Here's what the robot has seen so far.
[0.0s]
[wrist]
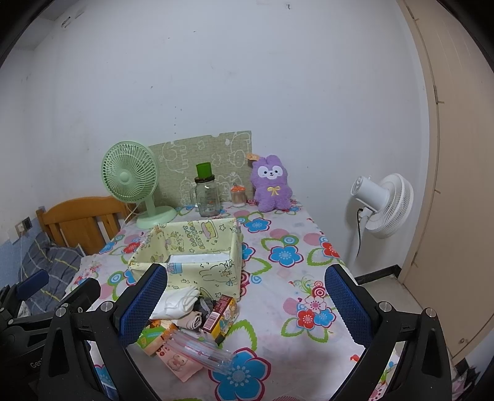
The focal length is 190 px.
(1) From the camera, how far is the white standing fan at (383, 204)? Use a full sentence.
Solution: The distance from the camera to the white standing fan at (383, 204) is 24.0 inches.
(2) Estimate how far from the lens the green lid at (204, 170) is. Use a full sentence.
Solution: In camera coordinates, the green lid at (204, 170) has a depth of 24.2 inches.
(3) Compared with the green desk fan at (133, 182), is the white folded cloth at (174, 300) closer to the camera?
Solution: Yes
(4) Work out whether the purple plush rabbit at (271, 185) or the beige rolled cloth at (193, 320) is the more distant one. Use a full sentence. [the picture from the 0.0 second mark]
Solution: Comparing how far the purple plush rabbit at (271, 185) and the beige rolled cloth at (193, 320) are from the camera, the farther is the purple plush rabbit.
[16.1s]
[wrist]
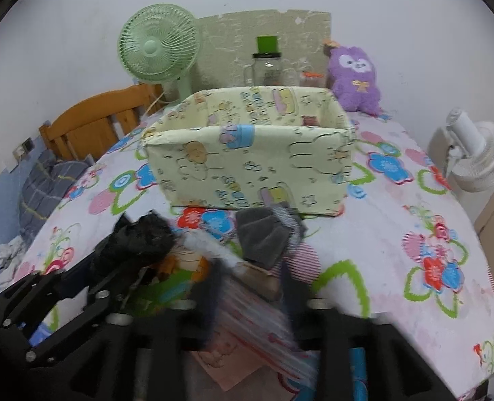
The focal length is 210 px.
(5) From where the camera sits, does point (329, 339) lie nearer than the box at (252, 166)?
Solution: Yes
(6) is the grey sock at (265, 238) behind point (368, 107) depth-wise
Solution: No
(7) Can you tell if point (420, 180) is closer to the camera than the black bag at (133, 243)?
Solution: No
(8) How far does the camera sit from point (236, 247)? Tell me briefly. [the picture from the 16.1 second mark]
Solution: Point (236, 247) appears at a camera distance of 7.5 inches.
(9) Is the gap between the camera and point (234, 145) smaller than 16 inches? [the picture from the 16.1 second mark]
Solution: Yes
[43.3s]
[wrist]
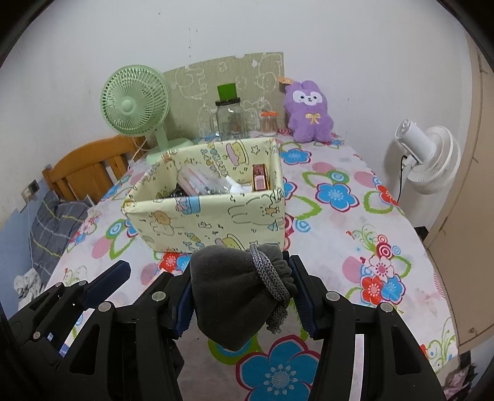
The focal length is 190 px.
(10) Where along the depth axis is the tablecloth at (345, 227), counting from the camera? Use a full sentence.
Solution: In this image, the depth of the tablecloth at (345, 227) is roughly 9.8 inches.
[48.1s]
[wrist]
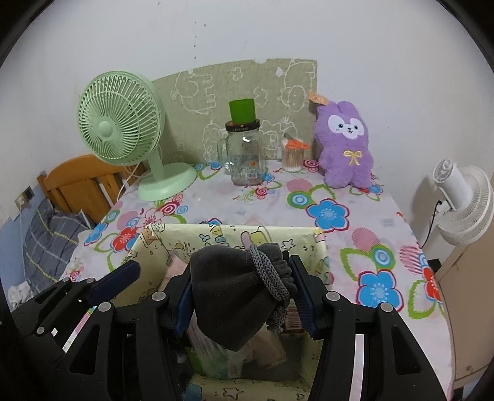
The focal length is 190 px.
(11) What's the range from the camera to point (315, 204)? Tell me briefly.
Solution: Point (315, 204) is at a depth of 13.7 inches.
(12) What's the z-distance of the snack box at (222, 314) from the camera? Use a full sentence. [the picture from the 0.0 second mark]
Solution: The distance from the camera to the snack box at (222, 314) is 9.4 inches.
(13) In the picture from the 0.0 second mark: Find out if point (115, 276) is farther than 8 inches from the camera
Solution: Yes
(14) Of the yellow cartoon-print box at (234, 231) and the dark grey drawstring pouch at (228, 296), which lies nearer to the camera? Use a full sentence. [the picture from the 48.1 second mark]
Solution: Measured from the camera, the closer of the yellow cartoon-print box at (234, 231) and the dark grey drawstring pouch at (228, 296) is the dark grey drawstring pouch.
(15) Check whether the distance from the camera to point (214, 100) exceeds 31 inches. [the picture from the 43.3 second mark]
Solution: No
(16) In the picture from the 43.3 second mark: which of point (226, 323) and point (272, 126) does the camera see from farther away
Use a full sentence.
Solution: Depth comparison of point (226, 323) and point (272, 126): the farther is point (272, 126).
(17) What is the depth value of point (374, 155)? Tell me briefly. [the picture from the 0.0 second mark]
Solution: Point (374, 155) lies at roughly 28.8 inches from the camera.
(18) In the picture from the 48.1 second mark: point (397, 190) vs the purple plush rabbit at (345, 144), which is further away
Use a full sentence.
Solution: Of point (397, 190) and the purple plush rabbit at (345, 144), the more remote from the camera is point (397, 190).
